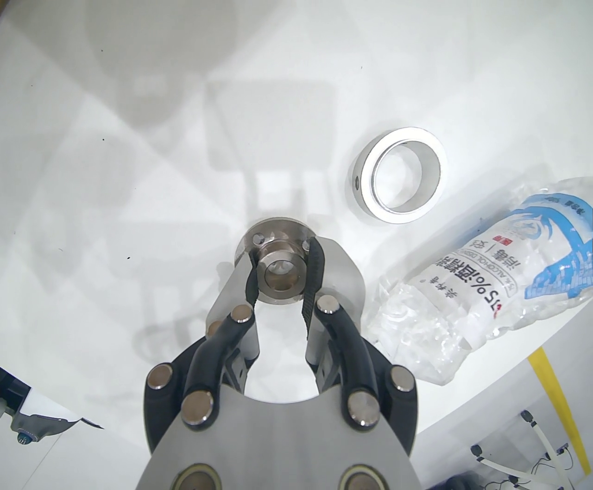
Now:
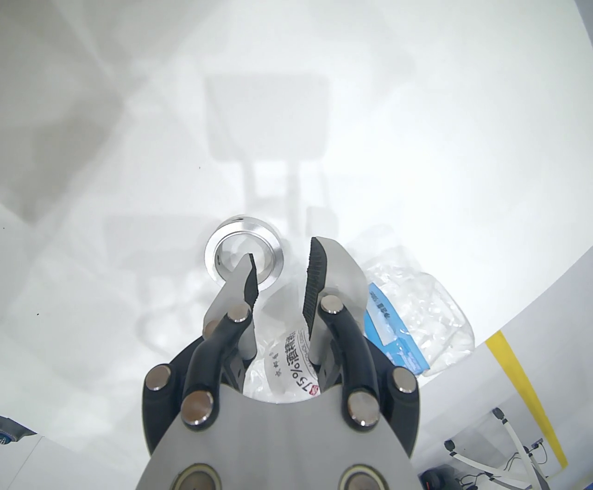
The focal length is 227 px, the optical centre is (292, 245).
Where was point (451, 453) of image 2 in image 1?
[478, 458]
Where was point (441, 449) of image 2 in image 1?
[467, 454]
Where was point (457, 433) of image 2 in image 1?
[484, 437]
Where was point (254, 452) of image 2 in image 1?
on the gripper
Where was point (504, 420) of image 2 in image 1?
[533, 423]
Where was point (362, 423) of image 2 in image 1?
on the gripper
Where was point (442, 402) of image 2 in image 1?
[471, 404]
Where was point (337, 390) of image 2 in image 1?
on the gripper
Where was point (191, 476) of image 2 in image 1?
on the gripper
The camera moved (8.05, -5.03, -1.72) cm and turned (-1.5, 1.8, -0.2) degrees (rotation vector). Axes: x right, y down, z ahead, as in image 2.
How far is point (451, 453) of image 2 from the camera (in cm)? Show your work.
In image 1: (478, 458)
Lens distortion: too large to triangulate
Estimated depth ≈ 138.7 cm
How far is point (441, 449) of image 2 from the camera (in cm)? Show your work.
In image 1: (467, 454)
Lens distortion: too large to triangulate
Estimated depth ≈ 138.0 cm
